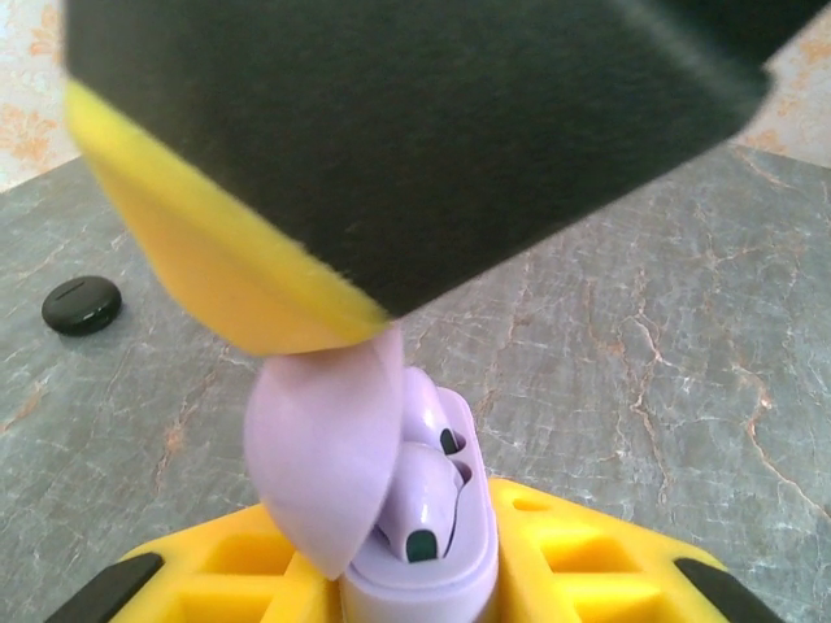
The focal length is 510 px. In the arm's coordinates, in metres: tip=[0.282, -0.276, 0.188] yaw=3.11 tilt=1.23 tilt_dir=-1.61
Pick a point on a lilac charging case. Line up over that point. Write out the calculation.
Lilac charging case: pixel (325, 412)
Spot straight below the gripper: (415, 501)
Error right in the image ~ -0.011 m
Error up in the image ~ -0.009 m, ignoring height (the point only appears above the landing spot because of the viewpoint)
Image right, in the arm's axes = (cos(yaw), sin(yaw)) = (cos(3.11), sin(3.11)) = (-1.000, 0.032)
Image up, in the arm's axes = (-sin(yaw), cos(yaw)) = (-0.032, -1.000)
Move = error right * image right + error up * image up = -0.011 * (-1.000, 0.032) + (-0.009) * (-0.032, -1.000) = (0.011, 0.009) m
Goal = tip + move = (0.282, -0.276) + (0.011, 0.009) = (0.293, -0.267) m
Distance to move = sqrt(0.011**2 + 0.009**2) = 0.014 m
Lined up before moving (within 0.02 m)? 0.014 < 0.02, so yes
